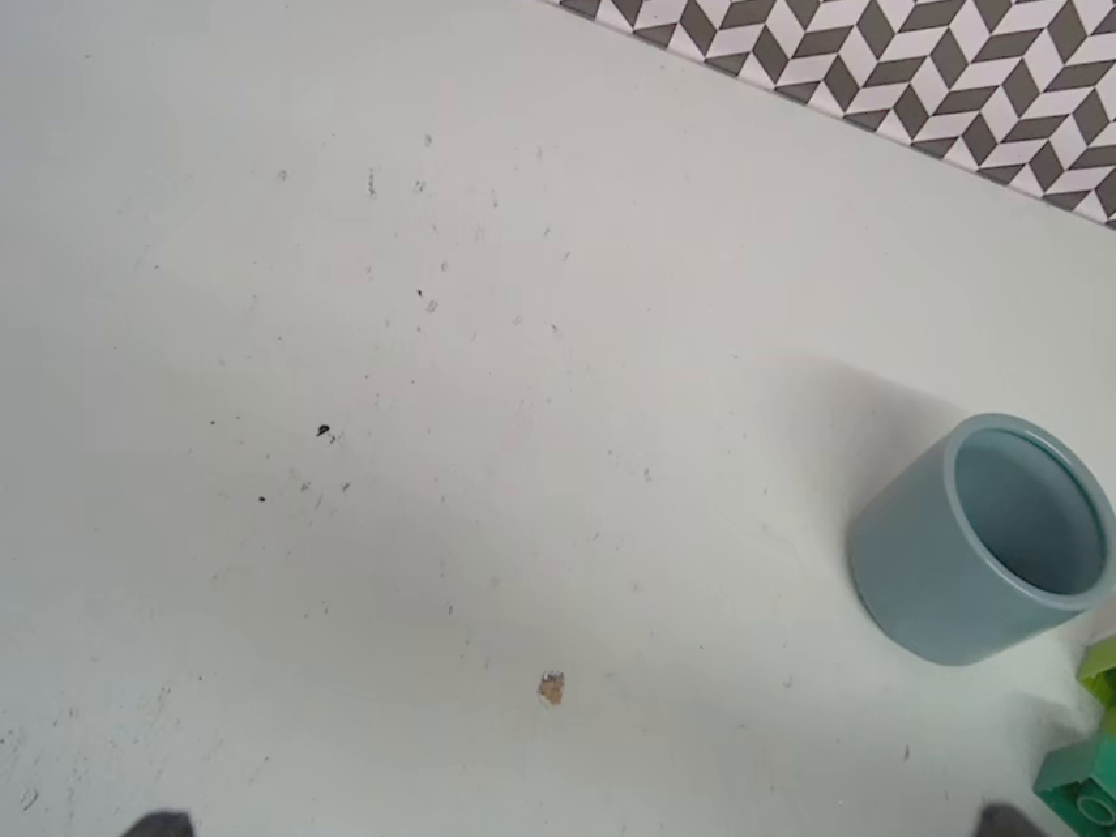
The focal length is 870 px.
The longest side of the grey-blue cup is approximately 10 cm.
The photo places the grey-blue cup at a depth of 32 cm.
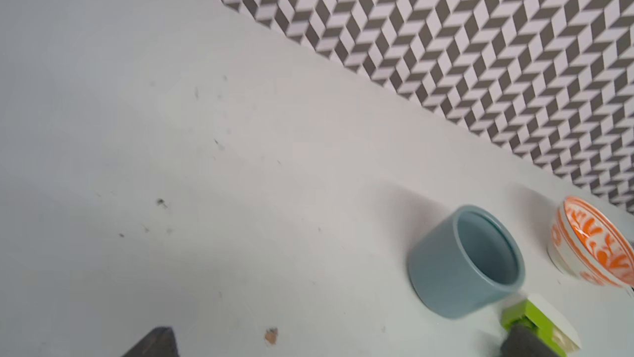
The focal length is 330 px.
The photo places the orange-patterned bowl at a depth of 44 cm.
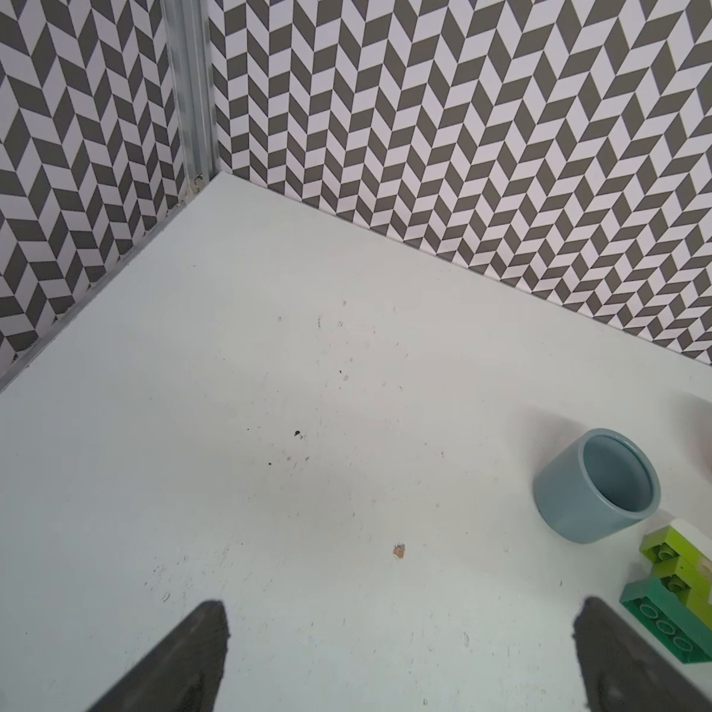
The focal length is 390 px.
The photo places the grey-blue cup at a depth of 33 cm.
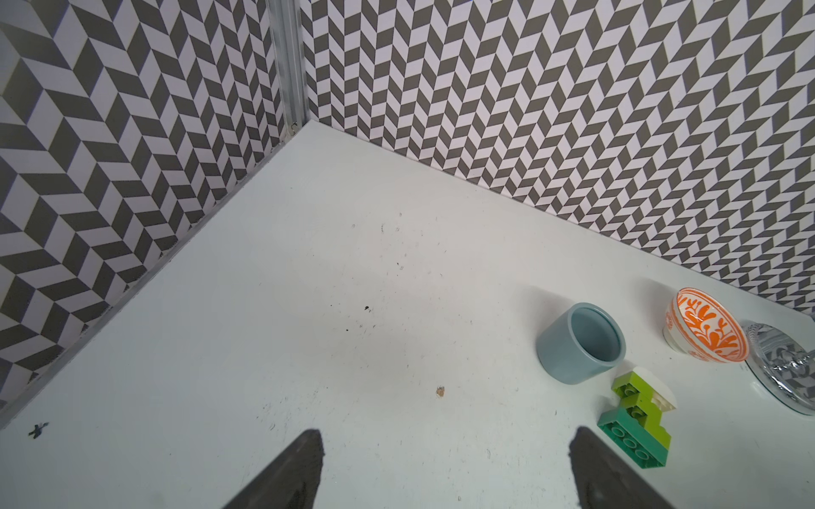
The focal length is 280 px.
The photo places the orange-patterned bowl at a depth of 45 cm.
